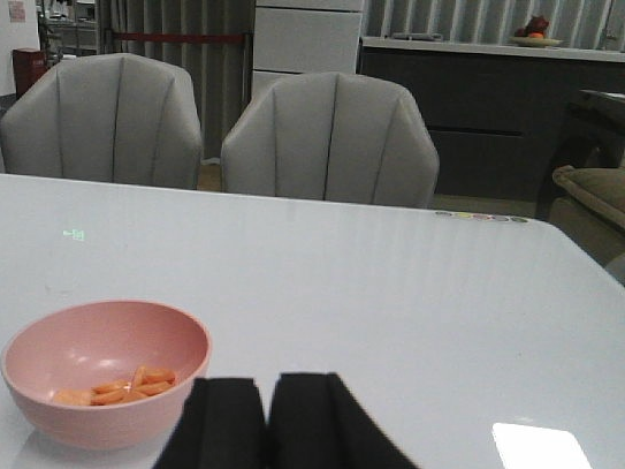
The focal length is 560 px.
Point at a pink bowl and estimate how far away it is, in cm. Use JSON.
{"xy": [89, 345], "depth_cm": 42.6}
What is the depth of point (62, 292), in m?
0.58
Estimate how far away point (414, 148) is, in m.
1.22
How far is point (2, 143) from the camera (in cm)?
130.9
